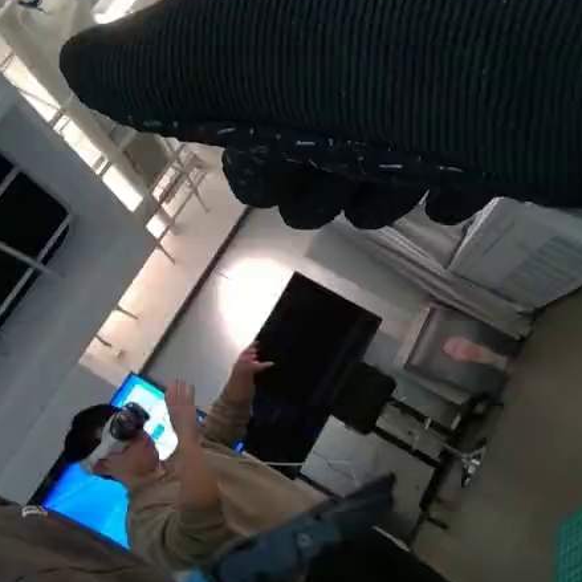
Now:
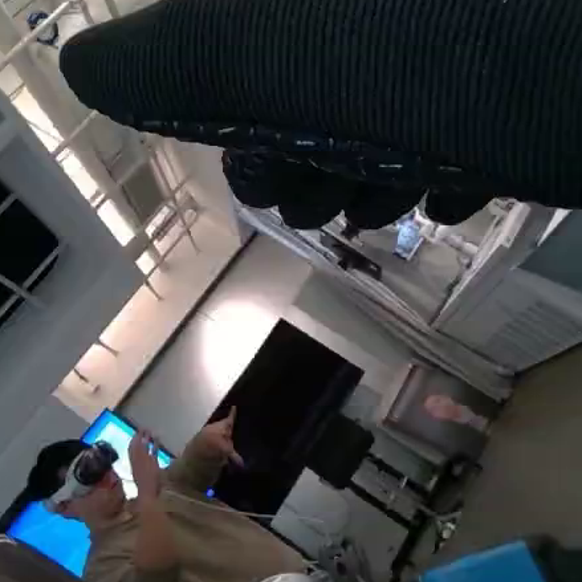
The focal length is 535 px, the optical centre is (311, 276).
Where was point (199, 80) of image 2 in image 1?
on the gripper
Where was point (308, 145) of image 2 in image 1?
on the gripper
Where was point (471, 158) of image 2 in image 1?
on the gripper
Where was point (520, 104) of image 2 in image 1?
on the gripper
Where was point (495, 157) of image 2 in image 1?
on the gripper
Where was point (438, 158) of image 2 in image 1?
on the gripper
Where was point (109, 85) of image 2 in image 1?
on the gripper
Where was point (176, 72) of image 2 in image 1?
on the gripper
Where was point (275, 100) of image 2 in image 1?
on the gripper
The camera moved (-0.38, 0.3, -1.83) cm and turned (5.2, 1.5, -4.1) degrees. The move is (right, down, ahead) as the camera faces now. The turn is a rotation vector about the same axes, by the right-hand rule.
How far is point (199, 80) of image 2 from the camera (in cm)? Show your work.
Same point in image 1: it moves with the camera, so can't triangulate
Depth by eye ≈ 8.2 cm
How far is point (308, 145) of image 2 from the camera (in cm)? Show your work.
Same point in image 1: it moves with the camera, so can't triangulate
Depth by eye ≈ 8.1 cm
